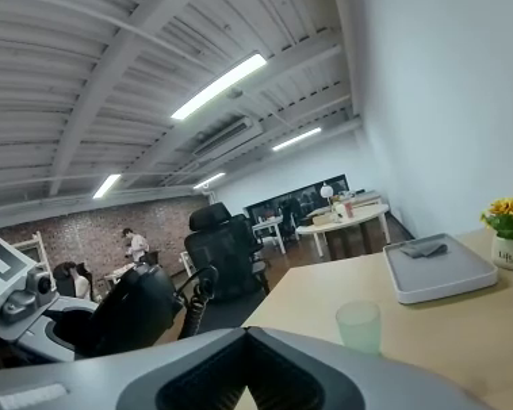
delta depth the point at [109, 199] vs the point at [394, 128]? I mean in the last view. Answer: Roughly 2.25 m farther from the camera.
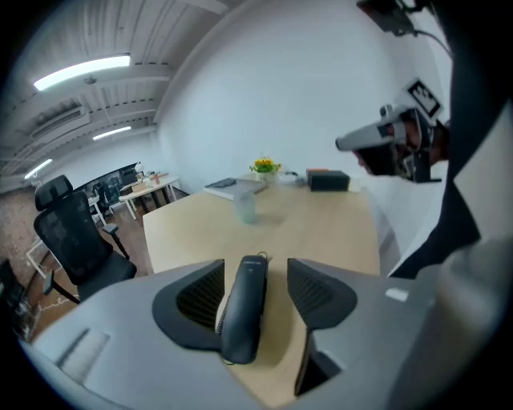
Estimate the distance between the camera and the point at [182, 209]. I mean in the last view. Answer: Roughly 0.60 m from the viewpoint.
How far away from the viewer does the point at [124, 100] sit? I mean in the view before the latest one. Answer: Roughly 2.32 m.
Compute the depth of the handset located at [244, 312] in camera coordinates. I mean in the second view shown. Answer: Around 0.13 m.
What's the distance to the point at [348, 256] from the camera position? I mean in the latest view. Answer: Maybe 0.24 m.
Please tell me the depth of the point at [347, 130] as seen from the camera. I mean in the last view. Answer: The depth is 0.57 m.
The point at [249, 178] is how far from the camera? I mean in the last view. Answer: About 0.92 m from the camera.
